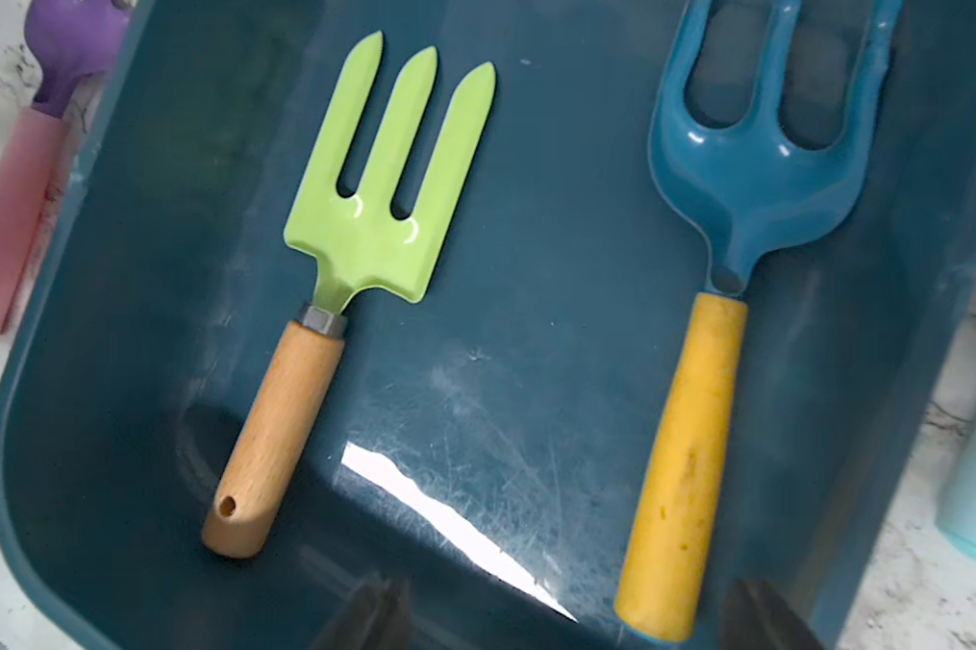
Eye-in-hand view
To bring the tool in line with the green fork near (x=371, y=248), nudge it left.
Counting only the direction the gripper points, the green fork near (x=371, y=248) is ahead of the jaw tips by 157 mm.
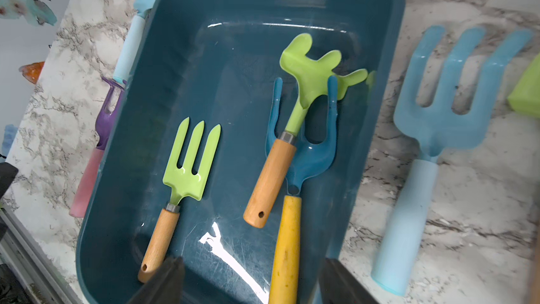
To bring the tool in line with the green fork near (x=187, y=184), nudge it left.
Counting only the direction the gripper points, the light blue plastic fork near (x=441, y=129) is ahead of the jaw tips by 106 mm.
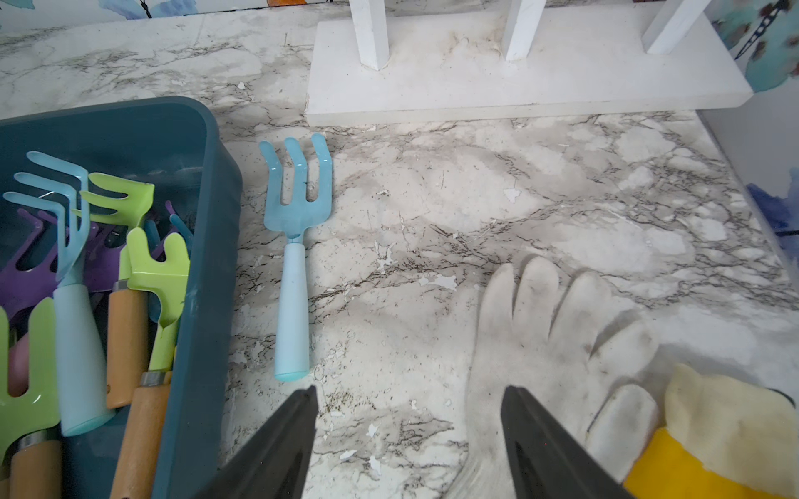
To bring the tool in line with the white glove near (x=534, y=357), nudge it right.
Counting only the direction the gripper points, the blue hand fork near (x=79, y=347) is ahead of the jaw tips by 87 mm.
